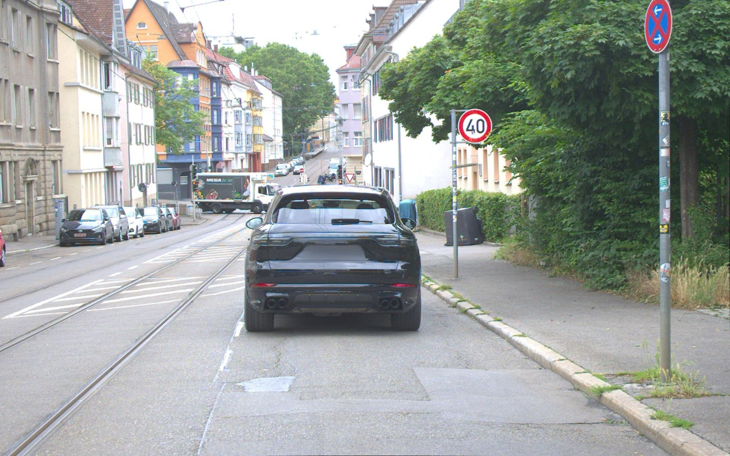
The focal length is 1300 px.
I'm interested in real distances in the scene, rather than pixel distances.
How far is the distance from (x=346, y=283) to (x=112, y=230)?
3826 cm

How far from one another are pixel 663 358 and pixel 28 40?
48.9 metres

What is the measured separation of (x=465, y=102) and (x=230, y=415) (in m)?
15.2

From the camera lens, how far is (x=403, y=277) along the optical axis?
13.6 meters

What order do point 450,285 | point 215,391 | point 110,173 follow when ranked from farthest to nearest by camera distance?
point 110,173, point 450,285, point 215,391

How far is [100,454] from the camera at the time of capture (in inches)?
307

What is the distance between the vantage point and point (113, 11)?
78044 mm

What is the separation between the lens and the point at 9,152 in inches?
1995

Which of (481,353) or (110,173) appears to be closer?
(481,353)

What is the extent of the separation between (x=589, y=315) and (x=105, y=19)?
66247 mm

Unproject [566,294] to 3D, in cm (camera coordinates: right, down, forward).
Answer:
(290, 100, 1853)

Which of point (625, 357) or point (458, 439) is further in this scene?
point (625, 357)

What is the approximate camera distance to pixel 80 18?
73384 mm

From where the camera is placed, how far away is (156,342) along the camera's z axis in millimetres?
14235

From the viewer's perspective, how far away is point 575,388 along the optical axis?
1064 centimetres

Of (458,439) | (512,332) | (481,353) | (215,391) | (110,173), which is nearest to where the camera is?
(458,439)

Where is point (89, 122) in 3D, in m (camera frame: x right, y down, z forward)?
(-14.37, -5.28, 68.58)

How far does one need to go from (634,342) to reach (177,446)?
6068mm

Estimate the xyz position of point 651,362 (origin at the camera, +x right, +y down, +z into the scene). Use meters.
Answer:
(2.48, 1.19, 11.21)

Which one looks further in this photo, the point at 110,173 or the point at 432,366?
the point at 110,173

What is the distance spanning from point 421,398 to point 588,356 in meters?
2.50

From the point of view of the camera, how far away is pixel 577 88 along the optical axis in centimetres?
1696

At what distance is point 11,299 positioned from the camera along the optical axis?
21068 millimetres
